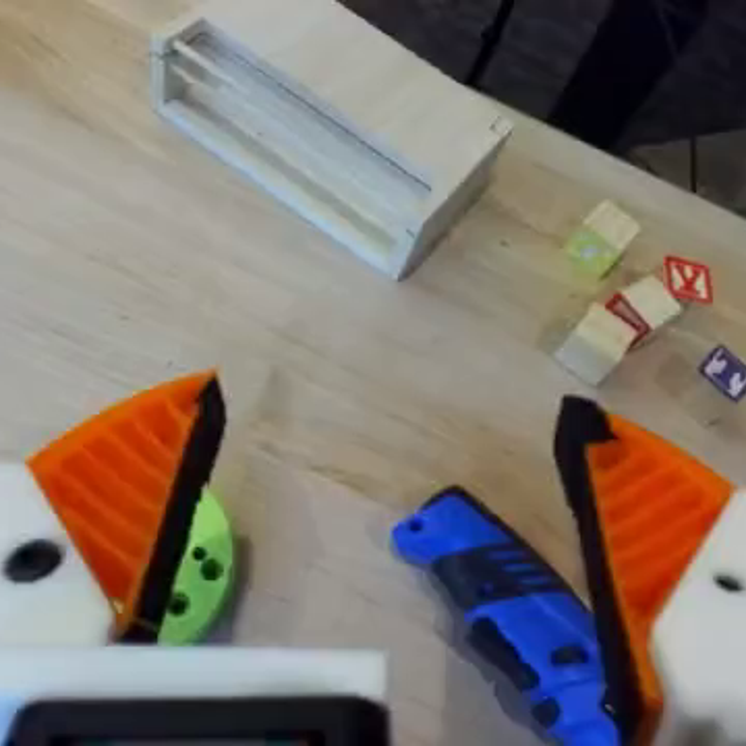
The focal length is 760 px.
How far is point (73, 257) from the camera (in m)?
0.399
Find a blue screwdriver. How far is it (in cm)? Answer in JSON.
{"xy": [510, 610], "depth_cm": 32.7}
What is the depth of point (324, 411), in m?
0.391
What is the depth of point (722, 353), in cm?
43.4
